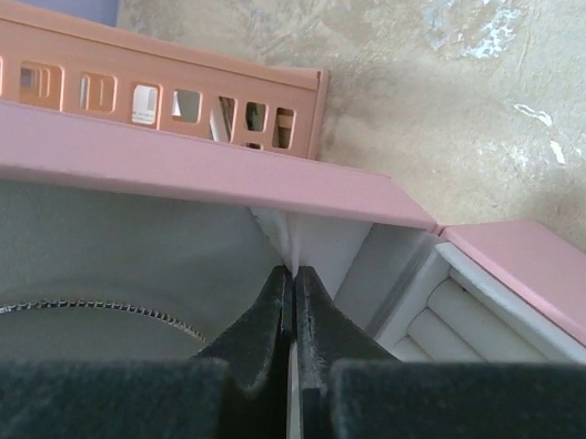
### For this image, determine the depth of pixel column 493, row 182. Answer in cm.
21.1 cm

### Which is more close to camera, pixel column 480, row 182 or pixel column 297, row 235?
pixel column 297, row 235

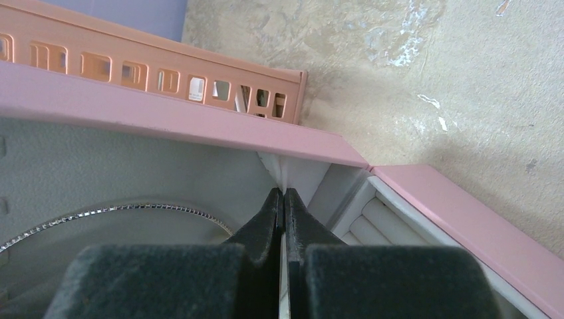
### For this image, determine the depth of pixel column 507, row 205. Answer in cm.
16.8 cm

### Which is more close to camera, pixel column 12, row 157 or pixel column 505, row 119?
pixel column 12, row 157

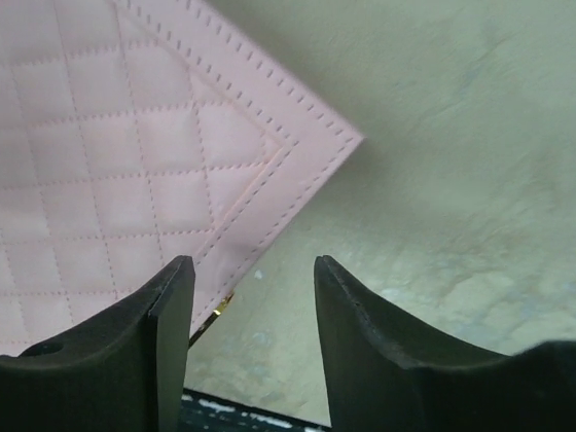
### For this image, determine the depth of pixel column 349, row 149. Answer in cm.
15.4 cm

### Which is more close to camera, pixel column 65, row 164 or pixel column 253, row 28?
pixel column 65, row 164

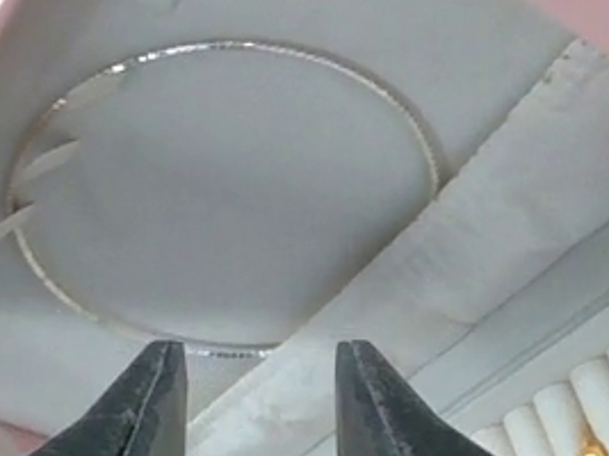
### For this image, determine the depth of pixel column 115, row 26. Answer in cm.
21.4 cm

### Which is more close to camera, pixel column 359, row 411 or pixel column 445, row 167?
pixel column 359, row 411

